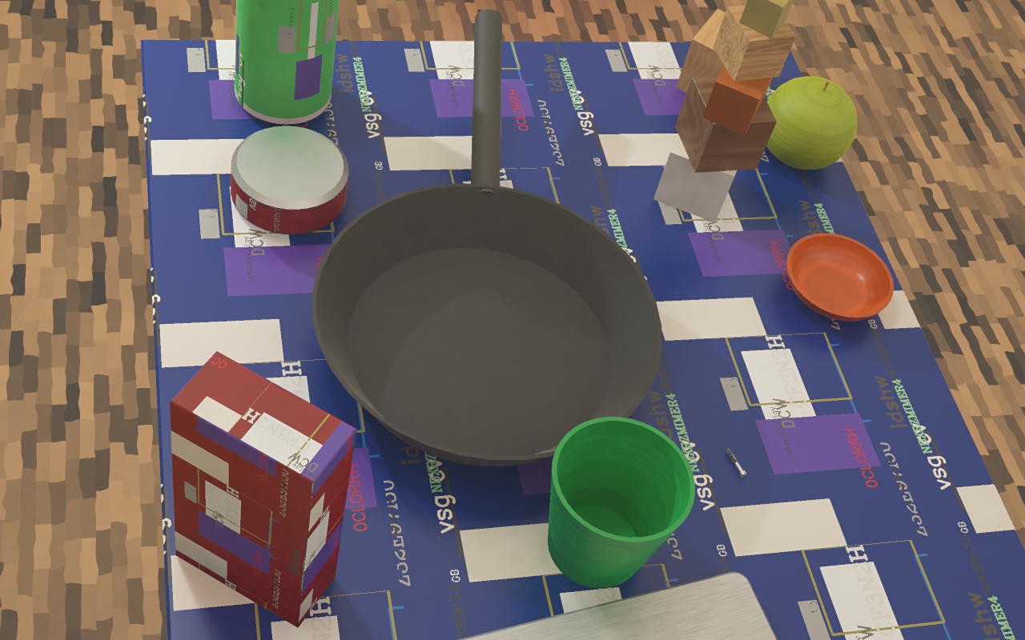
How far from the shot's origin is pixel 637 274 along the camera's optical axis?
3.188ft

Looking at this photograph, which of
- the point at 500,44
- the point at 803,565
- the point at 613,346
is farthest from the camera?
the point at 500,44

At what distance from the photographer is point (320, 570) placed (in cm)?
78.9

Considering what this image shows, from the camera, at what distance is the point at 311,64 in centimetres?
102.3

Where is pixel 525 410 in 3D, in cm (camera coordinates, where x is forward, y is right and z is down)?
(93.1, 0.9, 6.2)

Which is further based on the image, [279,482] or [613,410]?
[613,410]

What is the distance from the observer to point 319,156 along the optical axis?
3.297ft

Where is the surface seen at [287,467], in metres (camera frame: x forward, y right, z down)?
(0.687, -0.113, 0.074)

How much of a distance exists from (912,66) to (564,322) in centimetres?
182.2

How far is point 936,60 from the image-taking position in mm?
2612

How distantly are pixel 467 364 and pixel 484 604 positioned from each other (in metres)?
0.181

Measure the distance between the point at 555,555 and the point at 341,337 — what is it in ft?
0.694

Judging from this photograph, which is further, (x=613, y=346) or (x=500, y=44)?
(x=500, y=44)

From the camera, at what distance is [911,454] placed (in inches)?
38.15

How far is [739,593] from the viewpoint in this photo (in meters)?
0.860

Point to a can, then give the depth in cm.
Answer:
(289, 180), 98.5 cm

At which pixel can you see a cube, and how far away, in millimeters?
[717, 139], 1012 millimeters

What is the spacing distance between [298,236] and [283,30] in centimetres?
14.9

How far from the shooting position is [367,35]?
2377mm
